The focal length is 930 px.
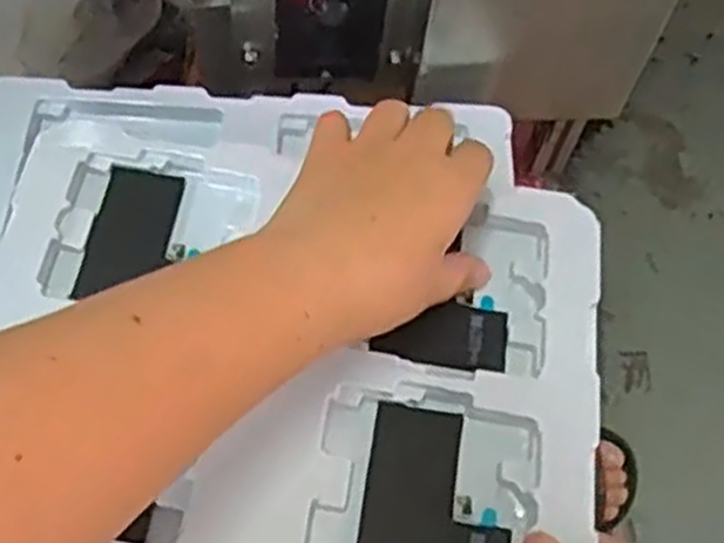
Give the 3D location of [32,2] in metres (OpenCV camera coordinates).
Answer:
(-0.307, -0.251, 0.843)

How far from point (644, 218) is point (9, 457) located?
3.654 ft

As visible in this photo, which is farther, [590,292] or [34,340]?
[590,292]

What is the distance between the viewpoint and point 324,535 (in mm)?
381

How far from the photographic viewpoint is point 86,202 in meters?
0.444

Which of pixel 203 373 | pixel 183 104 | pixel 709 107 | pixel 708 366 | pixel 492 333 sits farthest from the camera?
pixel 709 107

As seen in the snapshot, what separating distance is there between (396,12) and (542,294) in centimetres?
17.8

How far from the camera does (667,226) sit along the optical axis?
1.238 meters

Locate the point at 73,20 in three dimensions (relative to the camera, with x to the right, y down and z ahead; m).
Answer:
(-0.269, -0.234, 0.847)

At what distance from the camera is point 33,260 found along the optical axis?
42.6cm

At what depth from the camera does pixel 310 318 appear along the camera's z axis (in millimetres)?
324

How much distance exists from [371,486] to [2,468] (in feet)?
0.634

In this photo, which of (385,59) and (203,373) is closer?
(203,373)

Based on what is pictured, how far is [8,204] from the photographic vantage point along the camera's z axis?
1.451ft

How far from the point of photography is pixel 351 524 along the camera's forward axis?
0.386 m

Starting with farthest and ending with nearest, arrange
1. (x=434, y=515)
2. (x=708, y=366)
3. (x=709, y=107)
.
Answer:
(x=709, y=107) → (x=708, y=366) → (x=434, y=515)

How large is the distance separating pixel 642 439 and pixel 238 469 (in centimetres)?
80.6

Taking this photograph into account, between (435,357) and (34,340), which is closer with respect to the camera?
(34,340)

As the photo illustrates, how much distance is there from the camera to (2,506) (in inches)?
9.06

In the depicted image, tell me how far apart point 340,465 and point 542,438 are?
0.285 feet

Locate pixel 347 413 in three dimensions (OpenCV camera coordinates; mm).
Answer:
(-6, 61, 406)

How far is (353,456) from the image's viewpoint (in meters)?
0.398

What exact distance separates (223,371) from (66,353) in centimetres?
5.2
